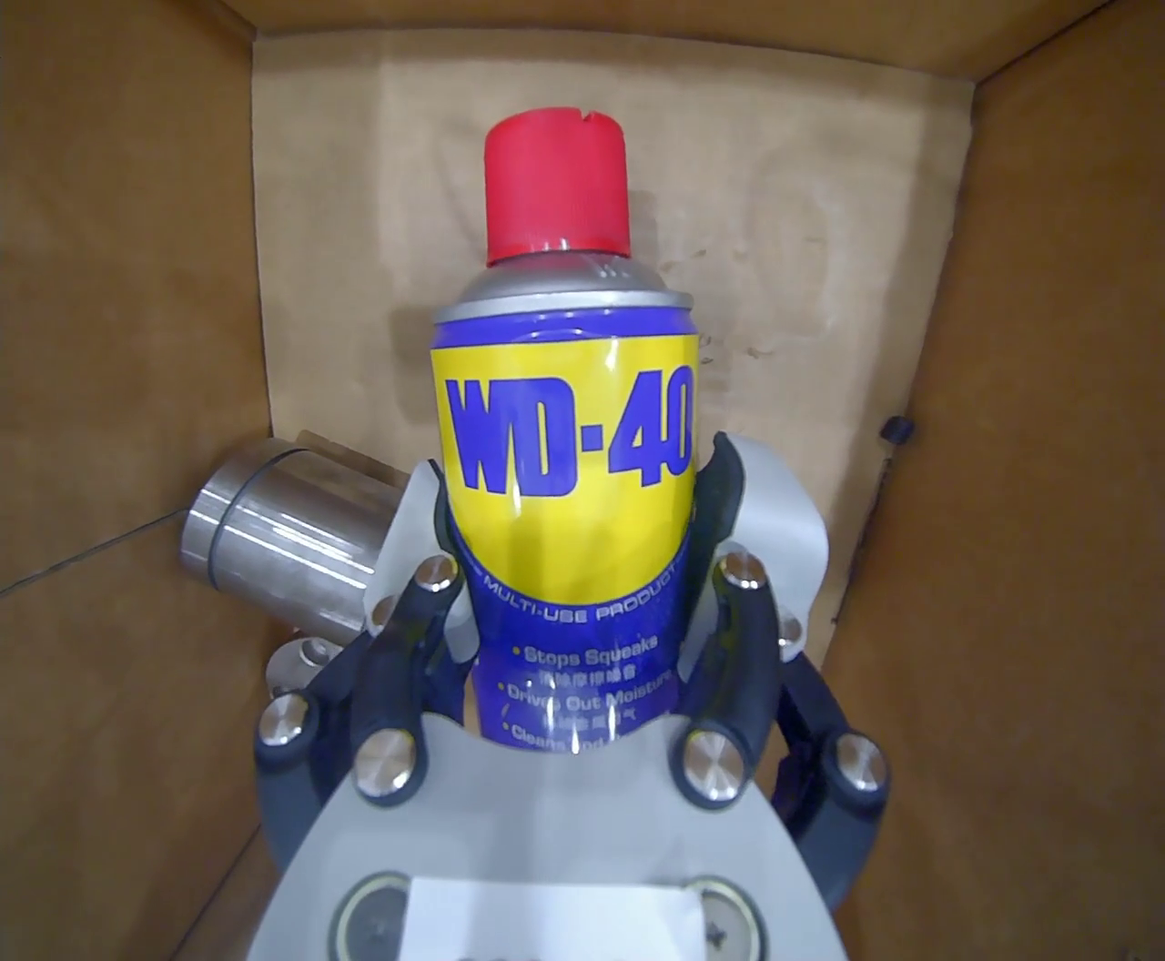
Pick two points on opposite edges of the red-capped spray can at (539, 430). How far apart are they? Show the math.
Actual span ≈ 5.4 cm
Edges: (440, 430), (693, 430)
Span in the image = 693 − 440 = 253 px
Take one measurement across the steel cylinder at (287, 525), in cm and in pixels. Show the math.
Actual span ≈ 5.1 cm
Edges: (263, 609), (310, 446)
Span in the image = √((310 − 263)² + (609 − 446)²) = 170 px
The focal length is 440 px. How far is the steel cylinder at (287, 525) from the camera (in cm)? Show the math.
Depth = focal length × actual span / span in the image = 440 × 5.1 / 170 = 13.2 cm
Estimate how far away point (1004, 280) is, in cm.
10.1
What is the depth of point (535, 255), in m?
0.086
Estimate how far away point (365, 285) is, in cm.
13.9
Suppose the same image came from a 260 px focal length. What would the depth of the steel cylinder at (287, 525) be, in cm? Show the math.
Depth = focal length × actual span / span in the image = 260 × 5.1 / 170 = 7.8 cm
